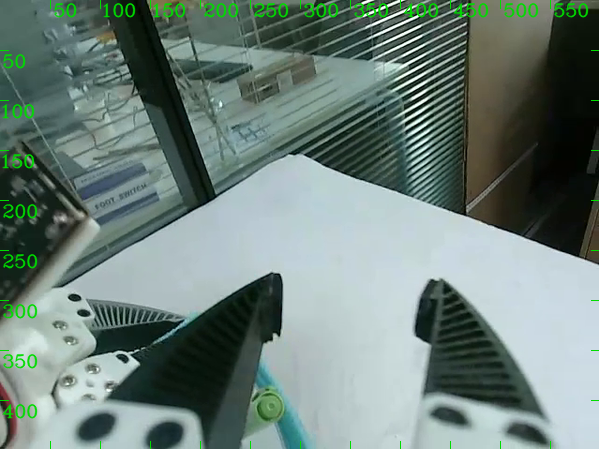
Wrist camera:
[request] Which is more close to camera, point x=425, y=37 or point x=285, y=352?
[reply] point x=285, y=352
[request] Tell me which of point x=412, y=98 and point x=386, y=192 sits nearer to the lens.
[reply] point x=386, y=192
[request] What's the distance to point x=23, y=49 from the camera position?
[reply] 0.55m
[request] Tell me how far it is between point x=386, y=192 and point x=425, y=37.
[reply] 0.50m
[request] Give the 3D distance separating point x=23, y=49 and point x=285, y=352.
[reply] 0.51m
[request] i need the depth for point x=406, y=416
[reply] 0.37m
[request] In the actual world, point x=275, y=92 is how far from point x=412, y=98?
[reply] 0.37m
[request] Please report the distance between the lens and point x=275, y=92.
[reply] 0.79m
